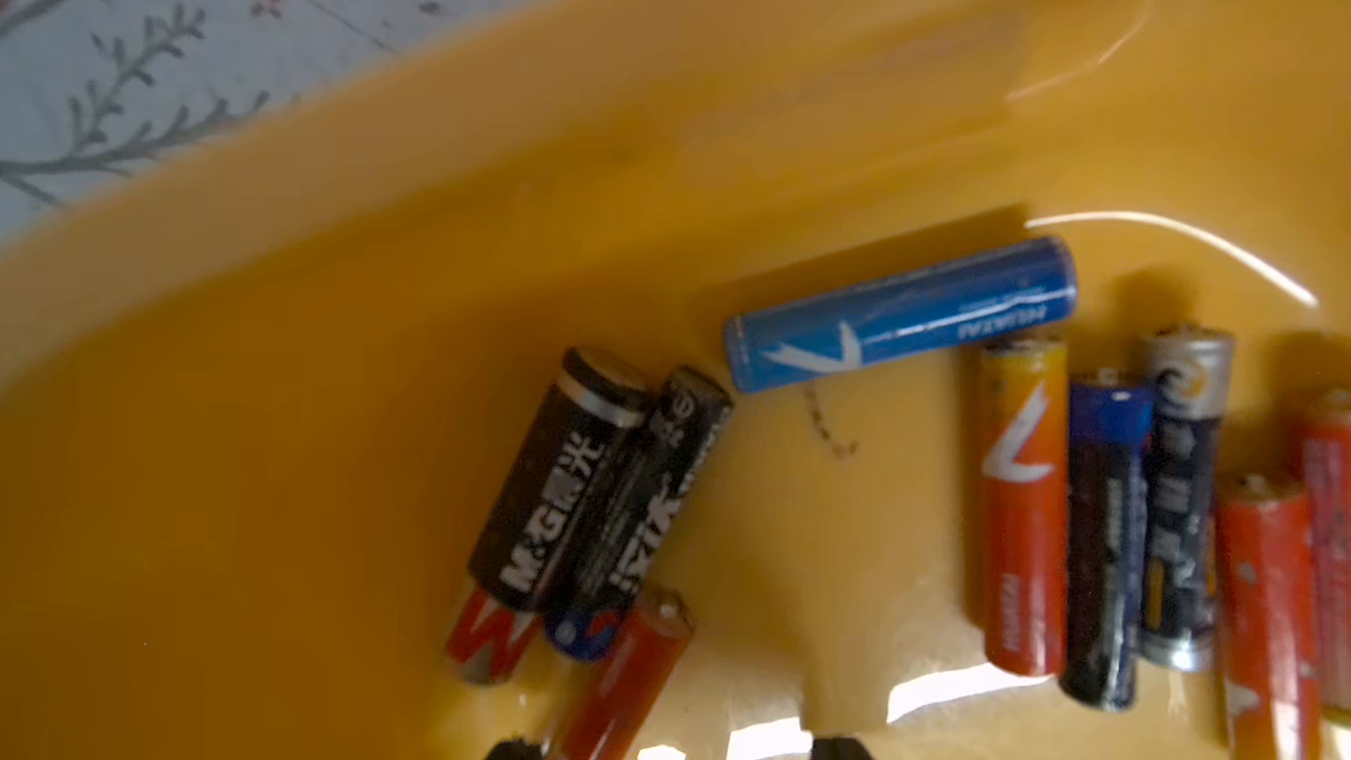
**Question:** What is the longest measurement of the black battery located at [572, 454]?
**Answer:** Approx. 3.6 centimeters

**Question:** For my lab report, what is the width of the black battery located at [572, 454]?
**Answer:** Approx. 1.3 centimeters

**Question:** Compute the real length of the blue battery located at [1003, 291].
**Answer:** Approx. 4.3 centimeters

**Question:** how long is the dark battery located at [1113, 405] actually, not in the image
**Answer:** Approx. 4.3 centimeters

